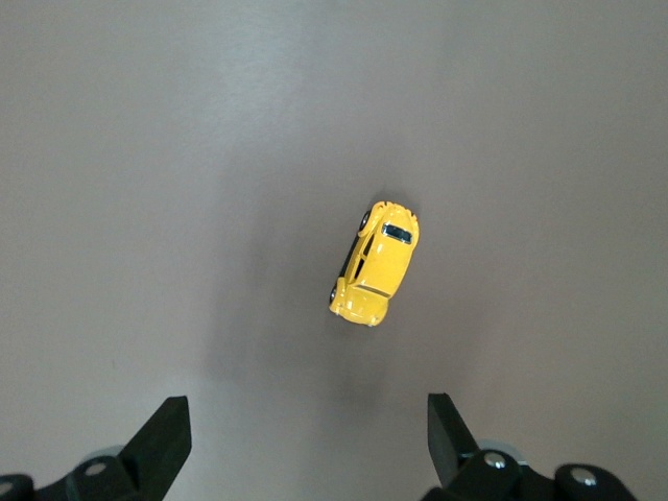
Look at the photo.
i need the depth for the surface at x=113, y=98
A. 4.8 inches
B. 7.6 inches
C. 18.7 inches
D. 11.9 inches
D
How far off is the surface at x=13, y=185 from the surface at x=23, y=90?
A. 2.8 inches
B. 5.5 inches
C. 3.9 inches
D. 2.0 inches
A
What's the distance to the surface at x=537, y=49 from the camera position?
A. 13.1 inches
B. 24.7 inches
A
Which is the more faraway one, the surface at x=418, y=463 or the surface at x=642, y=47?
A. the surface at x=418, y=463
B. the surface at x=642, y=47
A
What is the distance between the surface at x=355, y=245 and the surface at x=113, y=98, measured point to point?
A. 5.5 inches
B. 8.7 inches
B
